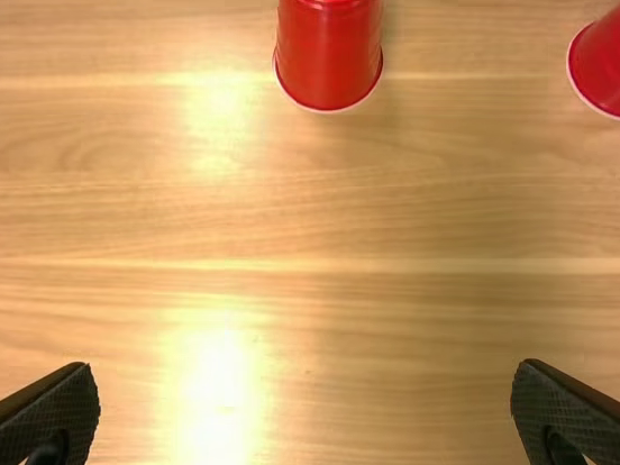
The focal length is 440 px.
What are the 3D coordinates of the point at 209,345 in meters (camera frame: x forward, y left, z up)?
(0.342, 0.079, -0.089)

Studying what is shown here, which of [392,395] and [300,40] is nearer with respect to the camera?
[300,40]

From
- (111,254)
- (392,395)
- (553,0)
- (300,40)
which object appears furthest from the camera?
(553,0)

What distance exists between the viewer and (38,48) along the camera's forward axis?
1.290ft

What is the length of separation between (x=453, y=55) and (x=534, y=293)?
8.33 inches

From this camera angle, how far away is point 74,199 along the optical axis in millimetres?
366

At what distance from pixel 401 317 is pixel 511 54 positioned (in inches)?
9.71

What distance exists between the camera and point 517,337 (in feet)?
1.110

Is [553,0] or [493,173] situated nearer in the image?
[493,173]

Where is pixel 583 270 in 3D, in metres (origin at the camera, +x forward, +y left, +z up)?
(0.347, -0.215, -0.030)

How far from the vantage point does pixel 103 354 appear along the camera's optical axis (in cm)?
34.2

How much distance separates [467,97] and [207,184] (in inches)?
9.16

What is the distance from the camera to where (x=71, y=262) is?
356 mm

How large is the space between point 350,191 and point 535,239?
15.2 cm

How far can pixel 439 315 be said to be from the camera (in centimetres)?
34.3

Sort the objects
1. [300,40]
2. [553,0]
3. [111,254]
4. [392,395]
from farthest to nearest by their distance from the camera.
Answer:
[553,0] > [111,254] > [392,395] > [300,40]

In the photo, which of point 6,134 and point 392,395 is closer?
point 392,395

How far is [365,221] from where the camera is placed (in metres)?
0.358

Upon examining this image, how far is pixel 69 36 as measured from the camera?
39.5cm

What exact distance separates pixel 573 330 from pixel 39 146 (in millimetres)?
465

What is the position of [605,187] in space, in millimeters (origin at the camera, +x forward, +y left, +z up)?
(360, -241, 37)

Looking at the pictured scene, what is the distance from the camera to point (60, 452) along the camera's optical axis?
0.067 metres

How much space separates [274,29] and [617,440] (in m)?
0.399
